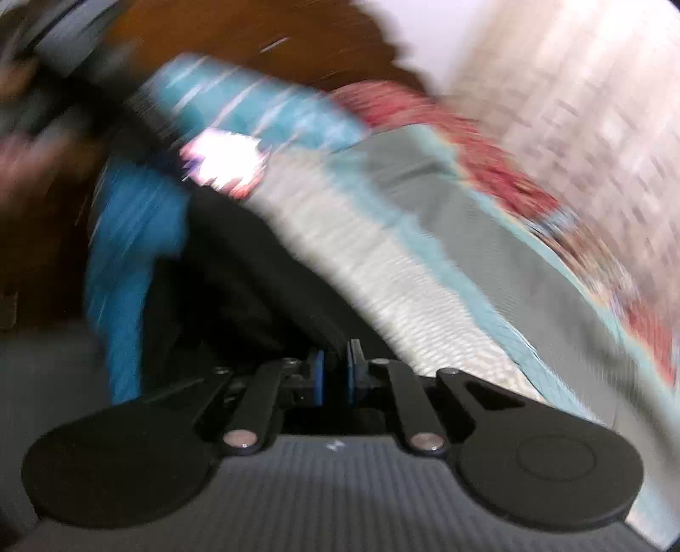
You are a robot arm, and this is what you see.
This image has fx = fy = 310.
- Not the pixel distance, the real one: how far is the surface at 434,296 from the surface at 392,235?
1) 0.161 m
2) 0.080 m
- 1) 0.161 m
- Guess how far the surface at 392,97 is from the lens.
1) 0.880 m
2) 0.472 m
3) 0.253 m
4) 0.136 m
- 1) 0.880 m
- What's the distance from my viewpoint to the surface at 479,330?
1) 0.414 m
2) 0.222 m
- 1) 0.414 m
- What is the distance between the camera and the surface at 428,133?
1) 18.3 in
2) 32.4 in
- 2) 32.4 in
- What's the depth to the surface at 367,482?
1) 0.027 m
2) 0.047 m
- 2) 0.047 m
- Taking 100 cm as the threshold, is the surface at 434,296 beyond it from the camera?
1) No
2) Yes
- 1) No
